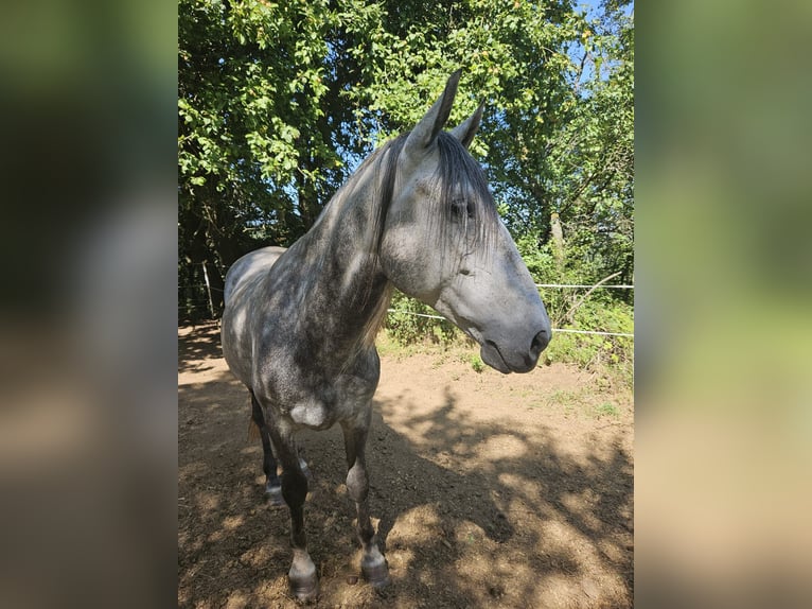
Guess how far the dapple grey horse is from the lens. Round it.
Answer: 1.7 m.
